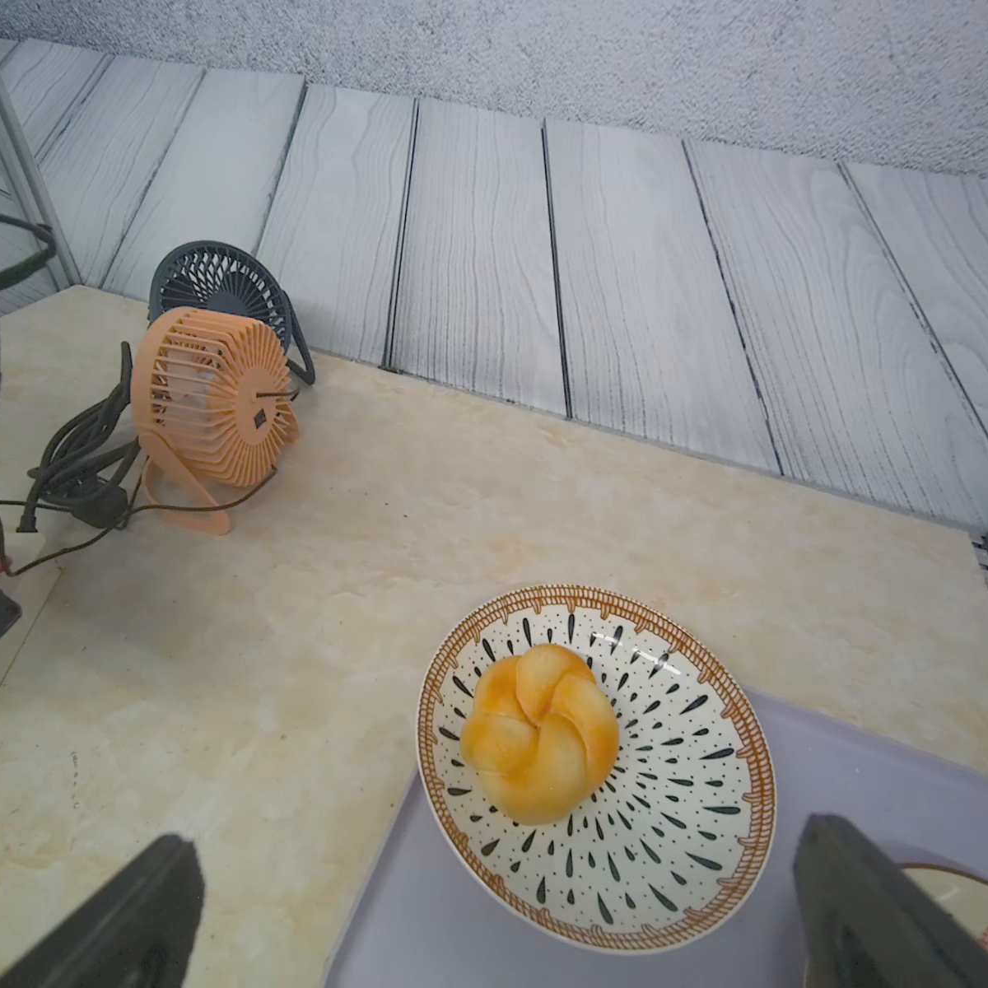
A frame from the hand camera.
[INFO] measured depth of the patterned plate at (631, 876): 286 mm
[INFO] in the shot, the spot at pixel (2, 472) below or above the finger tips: above
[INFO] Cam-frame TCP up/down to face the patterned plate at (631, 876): down
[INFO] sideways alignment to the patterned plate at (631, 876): 81 mm right
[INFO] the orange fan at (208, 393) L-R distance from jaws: 192 mm left
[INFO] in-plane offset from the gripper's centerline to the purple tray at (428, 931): 22 mm left, then 202 mm down
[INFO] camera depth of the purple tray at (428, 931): 274 mm
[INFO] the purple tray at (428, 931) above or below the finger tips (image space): below
